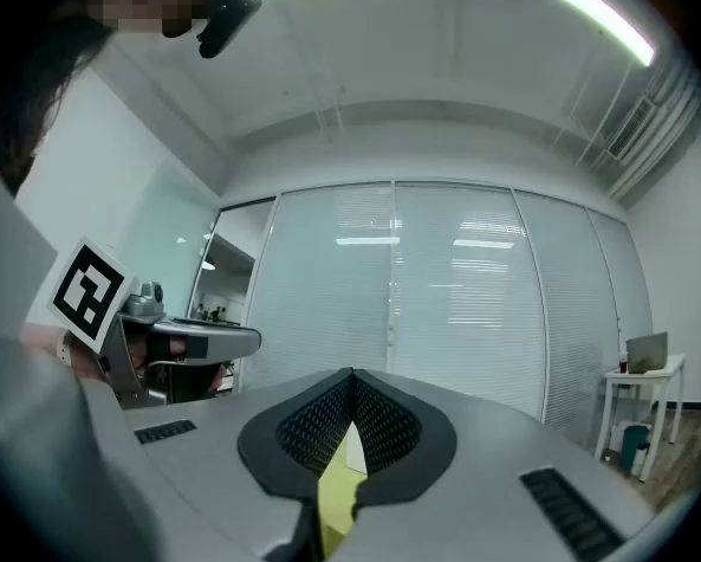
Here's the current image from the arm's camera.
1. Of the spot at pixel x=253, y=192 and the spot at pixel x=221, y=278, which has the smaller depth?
the spot at pixel x=253, y=192
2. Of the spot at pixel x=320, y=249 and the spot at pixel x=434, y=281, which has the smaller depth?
the spot at pixel x=434, y=281
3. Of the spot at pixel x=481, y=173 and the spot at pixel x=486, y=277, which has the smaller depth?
the spot at pixel x=486, y=277
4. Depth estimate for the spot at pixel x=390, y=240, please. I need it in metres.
1.21 m
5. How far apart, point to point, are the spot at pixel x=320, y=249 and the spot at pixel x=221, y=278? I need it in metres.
3.73 m
